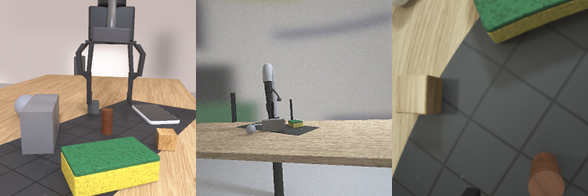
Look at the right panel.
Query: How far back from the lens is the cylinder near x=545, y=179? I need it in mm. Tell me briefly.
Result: Seen from the camera, the cylinder near x=545, y=179 lies at a depth of 119 millimeters.
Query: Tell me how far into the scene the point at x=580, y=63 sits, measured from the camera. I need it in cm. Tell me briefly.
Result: The estimated depth of the point at x=580, y=63 from the camera is 16.2 centimeters.
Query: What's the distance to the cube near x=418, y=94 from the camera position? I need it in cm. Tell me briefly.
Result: The depth of the cube near x=418, y=94 is 16.1 centimeters.
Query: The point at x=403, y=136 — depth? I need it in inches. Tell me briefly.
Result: The range from the camera to the point at x=403, y=136 is 7.8 inches.
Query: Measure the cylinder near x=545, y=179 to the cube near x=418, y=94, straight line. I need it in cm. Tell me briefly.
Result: Measured in 3D, the distance from the cylinder near x=545, y=179 to the cube near x=418, y=94 is 10.9 centimeters.
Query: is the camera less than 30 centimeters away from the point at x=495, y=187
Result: yep
